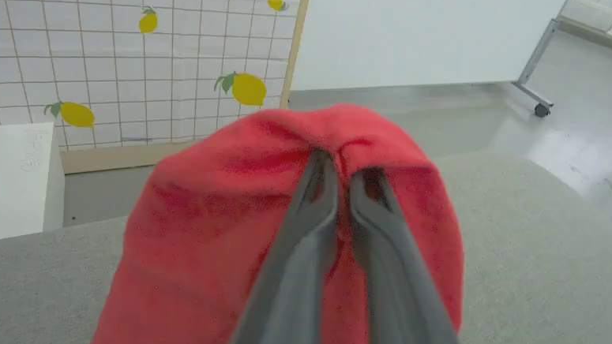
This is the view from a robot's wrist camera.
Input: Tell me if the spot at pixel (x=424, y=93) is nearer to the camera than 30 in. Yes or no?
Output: no
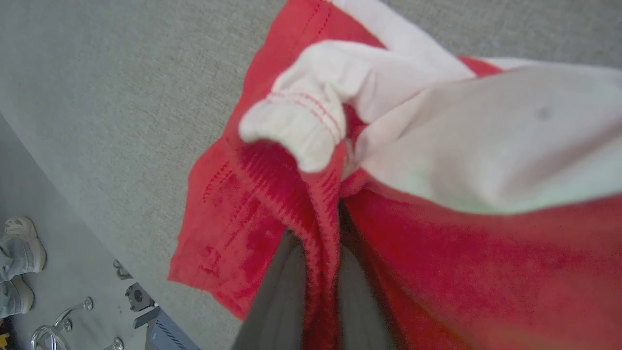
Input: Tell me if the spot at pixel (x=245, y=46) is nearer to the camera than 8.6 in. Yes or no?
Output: yes
